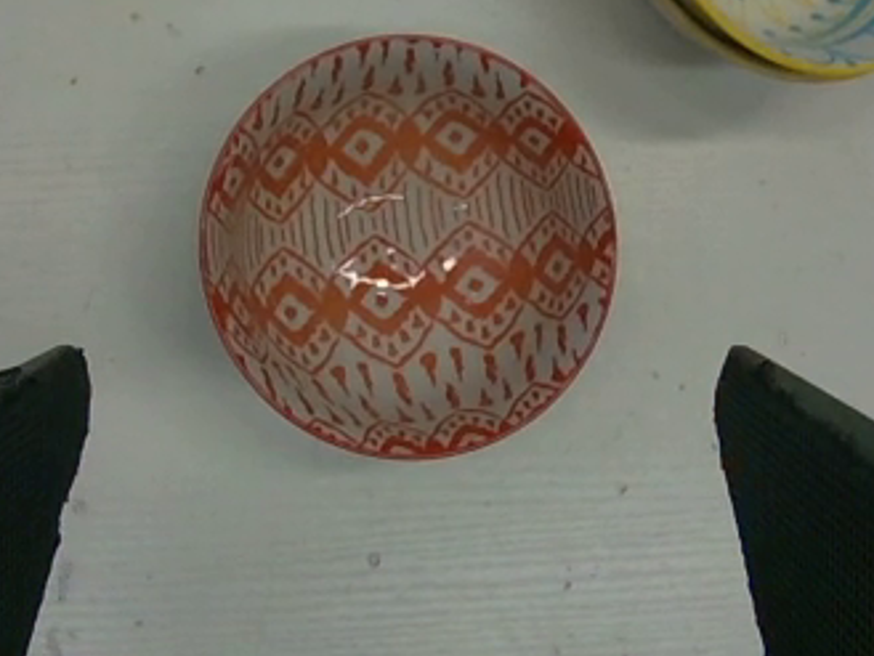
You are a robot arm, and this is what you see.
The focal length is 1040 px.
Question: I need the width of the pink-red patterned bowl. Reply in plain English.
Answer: Somewhere near 11.6 cm.

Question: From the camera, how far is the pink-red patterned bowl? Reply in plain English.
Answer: That's 33.1 cm.

